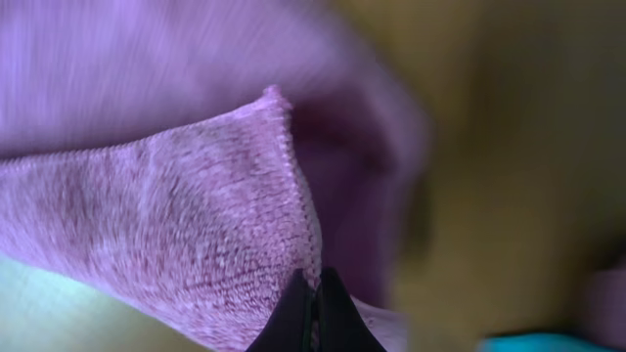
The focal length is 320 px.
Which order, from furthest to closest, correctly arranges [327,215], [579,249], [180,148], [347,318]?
[579,249], [327,215], [180,148], [347,318]

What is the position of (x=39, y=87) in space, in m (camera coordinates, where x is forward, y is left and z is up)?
(0.172, 0.148, 0.048)

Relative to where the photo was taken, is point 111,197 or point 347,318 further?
point 111,197

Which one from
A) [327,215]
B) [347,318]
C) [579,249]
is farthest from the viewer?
[579,249]

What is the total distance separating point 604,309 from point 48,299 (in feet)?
1.26

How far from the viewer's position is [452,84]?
0.656 ft

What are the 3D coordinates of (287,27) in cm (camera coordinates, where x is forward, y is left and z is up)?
(18.0, 1.3, 8.3)

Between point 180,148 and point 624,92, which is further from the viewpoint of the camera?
point 624,92

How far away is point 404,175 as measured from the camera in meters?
0.21

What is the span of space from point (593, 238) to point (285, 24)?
268 millimetres

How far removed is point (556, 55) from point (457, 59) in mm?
69

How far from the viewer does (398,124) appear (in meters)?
0.20

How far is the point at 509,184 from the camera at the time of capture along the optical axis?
0.717 ft

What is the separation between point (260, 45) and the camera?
0.18 meters

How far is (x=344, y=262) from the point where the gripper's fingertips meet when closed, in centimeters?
12.2

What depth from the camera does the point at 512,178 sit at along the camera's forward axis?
218 millimetres

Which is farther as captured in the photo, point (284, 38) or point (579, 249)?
point (579, 249)

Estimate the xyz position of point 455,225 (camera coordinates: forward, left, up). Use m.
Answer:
(0.220, -0.101, -0.035)

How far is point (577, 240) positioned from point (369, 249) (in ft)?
0.53

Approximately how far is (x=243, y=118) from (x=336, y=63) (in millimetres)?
64

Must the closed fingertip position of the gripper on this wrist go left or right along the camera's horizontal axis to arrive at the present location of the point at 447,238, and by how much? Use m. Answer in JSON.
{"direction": "right", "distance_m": 0.096}

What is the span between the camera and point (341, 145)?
0.20 m

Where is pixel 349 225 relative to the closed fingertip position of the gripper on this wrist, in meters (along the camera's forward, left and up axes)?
(0.114, -0.026, 0.001)

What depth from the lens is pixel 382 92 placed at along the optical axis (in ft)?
0.64

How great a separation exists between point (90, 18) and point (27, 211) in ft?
0.36

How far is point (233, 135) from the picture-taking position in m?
0.17

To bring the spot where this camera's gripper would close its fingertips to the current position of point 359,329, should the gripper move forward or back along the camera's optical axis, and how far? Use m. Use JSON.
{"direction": "back", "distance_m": 0.034}
